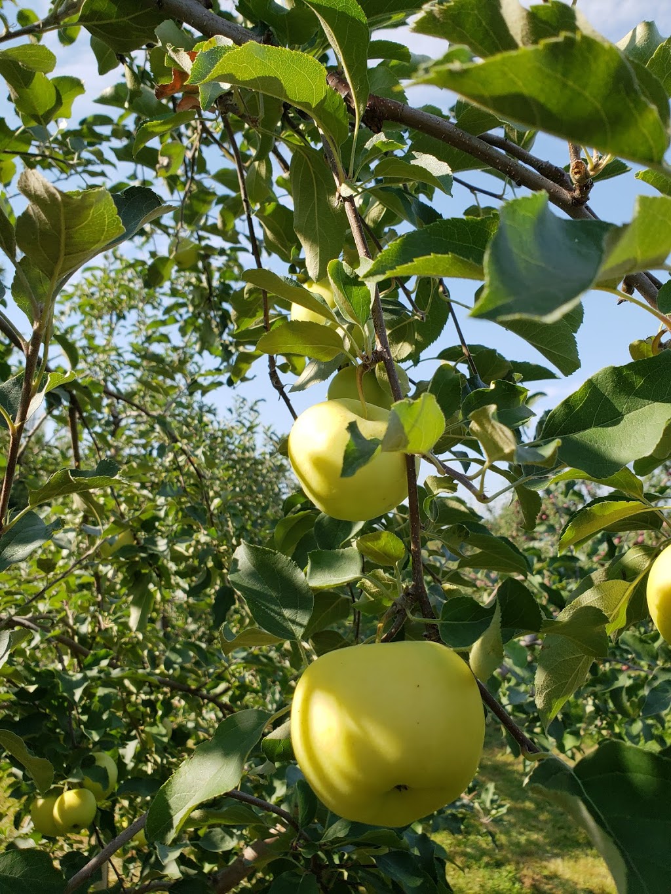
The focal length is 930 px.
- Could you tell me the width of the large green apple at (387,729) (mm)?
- 82 millimeters.
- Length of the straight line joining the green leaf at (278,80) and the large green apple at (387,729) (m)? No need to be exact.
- 0.29 meters.
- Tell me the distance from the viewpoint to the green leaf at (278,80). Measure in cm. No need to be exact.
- 42 centimeters.
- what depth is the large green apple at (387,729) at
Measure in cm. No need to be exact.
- 39 centimeters.
